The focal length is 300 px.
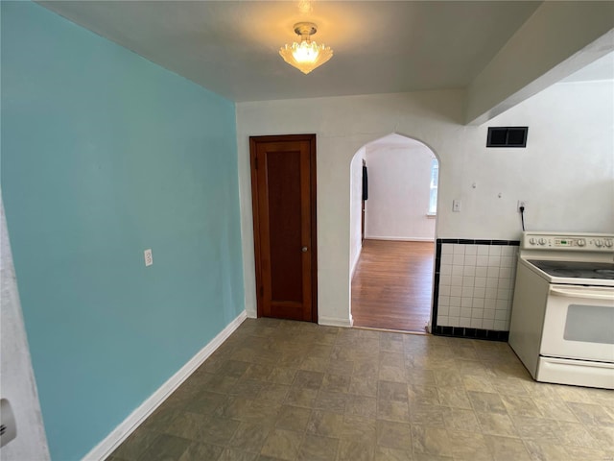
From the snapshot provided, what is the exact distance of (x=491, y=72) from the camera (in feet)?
7.04

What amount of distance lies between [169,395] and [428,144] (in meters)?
3.13

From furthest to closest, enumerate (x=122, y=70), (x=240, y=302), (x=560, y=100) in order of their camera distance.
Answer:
(x=240, y=302) → (x=560, y=100) → (x=122, y=70)

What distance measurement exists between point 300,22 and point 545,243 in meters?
2.74

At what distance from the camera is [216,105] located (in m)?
2.87

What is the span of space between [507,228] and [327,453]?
97.1 inches

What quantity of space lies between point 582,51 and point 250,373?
2.86 m

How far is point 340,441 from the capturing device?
187 cm

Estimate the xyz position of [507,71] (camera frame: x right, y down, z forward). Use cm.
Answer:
(128, -101, 190)

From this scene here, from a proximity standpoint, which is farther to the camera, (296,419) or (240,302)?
(240,302)

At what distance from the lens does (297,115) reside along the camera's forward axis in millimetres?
3098

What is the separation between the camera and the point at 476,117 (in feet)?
8.12

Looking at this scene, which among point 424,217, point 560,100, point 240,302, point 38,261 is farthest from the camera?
point 424,217

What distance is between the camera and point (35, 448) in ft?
2.29

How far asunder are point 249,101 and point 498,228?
2.79m

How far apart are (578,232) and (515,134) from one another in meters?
1.05

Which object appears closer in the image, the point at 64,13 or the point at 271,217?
the point at 64,13

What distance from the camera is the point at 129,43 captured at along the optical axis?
1820 mm

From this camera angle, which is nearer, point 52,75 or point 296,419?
point 52,75

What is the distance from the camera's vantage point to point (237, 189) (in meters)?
3.33

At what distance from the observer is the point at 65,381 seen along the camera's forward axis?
1567 mm

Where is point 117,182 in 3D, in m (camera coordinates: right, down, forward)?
(-1.16, -0.29, 1.83)

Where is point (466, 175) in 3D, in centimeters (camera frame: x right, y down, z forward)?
(152, -53, 284)
